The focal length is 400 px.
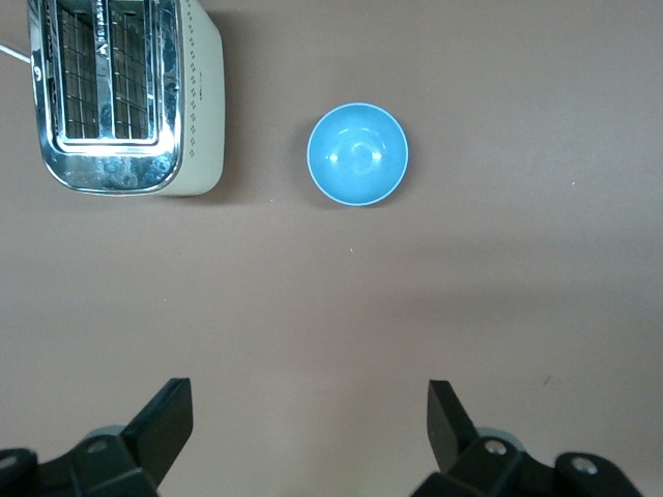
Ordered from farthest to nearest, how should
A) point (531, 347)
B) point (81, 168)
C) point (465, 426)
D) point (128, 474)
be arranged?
point (531, 347) → point (81, 168) → point (465, 426) → point (128, 474)

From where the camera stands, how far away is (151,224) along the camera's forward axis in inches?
23.91

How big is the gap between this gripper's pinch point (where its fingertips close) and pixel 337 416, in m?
0.520

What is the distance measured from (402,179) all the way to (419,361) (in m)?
0.284

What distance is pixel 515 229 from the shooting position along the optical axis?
601mm

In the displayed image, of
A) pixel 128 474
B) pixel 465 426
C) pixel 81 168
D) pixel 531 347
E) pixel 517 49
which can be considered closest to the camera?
pixel 128 474

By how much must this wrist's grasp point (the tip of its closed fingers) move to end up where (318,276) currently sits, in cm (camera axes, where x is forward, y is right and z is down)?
(45.1, -1.4, -2.6)

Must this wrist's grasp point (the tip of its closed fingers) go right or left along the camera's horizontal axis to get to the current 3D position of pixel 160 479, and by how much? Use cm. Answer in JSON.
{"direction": "left", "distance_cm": 4.5}

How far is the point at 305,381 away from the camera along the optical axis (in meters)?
0.636

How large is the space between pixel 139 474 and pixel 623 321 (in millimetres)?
724

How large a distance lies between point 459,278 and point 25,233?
0.669 meters

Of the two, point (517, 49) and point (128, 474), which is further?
point (517, 49)

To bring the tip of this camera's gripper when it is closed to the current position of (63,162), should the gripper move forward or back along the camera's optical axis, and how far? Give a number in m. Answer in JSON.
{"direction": "forward", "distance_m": 0.261}

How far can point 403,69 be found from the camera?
0.576 metres

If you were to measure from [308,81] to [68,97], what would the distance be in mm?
302

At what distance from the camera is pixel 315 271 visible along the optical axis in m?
0.614

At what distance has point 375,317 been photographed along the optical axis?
2.039 feet

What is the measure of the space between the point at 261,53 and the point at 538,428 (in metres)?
0.719

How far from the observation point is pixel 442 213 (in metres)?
0.600

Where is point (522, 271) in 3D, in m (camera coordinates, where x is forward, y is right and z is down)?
(0.609, 0.286, 0.029)

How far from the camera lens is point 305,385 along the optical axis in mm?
637

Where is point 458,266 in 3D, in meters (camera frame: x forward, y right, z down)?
(0.610, 0.188, 0.021)

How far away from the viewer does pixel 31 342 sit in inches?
24.98

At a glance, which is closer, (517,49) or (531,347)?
(517,49)

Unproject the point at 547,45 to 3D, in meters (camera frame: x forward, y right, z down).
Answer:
(0.566, 0.303, -0.296)

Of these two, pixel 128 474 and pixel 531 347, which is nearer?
pixel 128 474

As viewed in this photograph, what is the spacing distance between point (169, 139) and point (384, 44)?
33.9 cm
